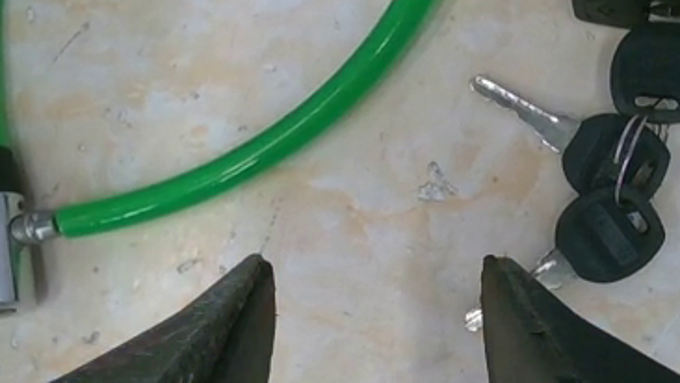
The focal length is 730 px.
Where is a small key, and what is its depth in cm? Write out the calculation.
Location: (664, 64)
Edge pixels: (657, 121), (665, 25)
Apparent size = sqrt((665 - 657)^2 + (121 - 25)^2) = 96 px
Real size ≈ 2.7 cm
Distance = focal length * real size / apparent size = 730 * 2.7 / 96 = 20.5 cm
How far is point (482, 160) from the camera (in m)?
0.224
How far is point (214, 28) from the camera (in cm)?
25.2
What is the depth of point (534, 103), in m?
0.222
